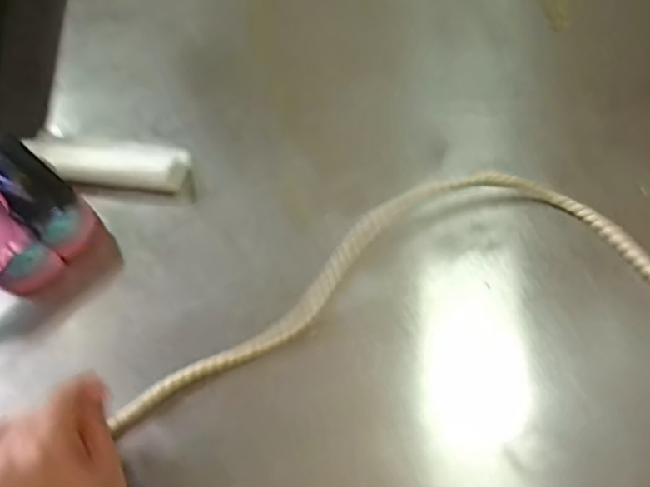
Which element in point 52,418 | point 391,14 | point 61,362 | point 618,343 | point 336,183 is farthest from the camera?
point 391,14

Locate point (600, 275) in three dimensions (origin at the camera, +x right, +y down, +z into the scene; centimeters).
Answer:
(25.7, 2.9, 51.9)

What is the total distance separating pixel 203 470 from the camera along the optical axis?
1.598ft

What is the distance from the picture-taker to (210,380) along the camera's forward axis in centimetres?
52.0

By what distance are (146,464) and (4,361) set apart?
170mm

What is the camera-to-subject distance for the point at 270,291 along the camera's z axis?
1.820 ft

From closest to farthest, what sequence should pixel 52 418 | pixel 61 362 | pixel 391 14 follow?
pixel 52 418 < pixel 61 362 < pixel 391 14

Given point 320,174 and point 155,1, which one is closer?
point 320,174

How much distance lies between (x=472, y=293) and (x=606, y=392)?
5.89 inches

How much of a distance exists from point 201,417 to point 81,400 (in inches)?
3.65

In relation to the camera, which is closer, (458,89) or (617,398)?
(617,398)

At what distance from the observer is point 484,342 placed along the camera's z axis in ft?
1.669

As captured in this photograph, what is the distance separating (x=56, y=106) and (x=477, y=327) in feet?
1.608

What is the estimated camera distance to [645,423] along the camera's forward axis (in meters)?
0.455

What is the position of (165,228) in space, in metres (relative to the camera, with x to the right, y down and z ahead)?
(-0.148, -0.007, 0.615)

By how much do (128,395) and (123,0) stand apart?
1.536 ft

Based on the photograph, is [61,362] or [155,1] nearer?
[61,362]

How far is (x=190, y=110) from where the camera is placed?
69.5cm

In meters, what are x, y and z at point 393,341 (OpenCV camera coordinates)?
(0.062, 0.090, 0.520)

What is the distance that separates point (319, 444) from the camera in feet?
1.601

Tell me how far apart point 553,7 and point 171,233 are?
0.492 meters

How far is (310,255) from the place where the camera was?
0.562 metres

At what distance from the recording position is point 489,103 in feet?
2.135
